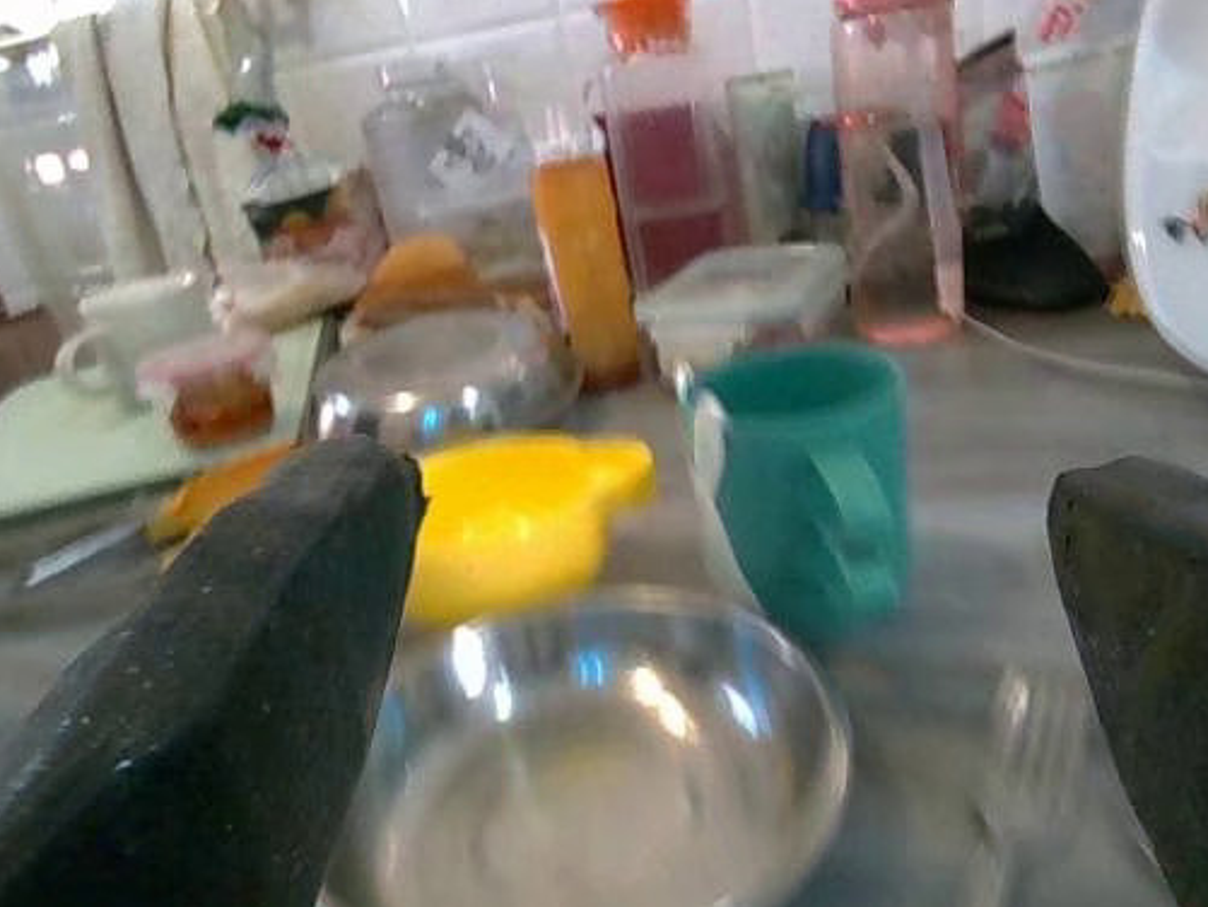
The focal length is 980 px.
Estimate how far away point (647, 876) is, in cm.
26.6
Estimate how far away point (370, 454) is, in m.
0.093
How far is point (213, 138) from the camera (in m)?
1.082
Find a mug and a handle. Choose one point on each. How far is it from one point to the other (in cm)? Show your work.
Mug: at (794, 428), depth ≈ 30.8 cm
Handle: at (992, 884), depth ≈ 24.7 cm
Difference in the image plane ≈ 12.3 cm
Depth difference = 30.8 - 24.7 = 6.1 cm
Total distance = √(difference in the image plane² + depth difference²) = √(12.3² + 6.1²) = 13.7 cm
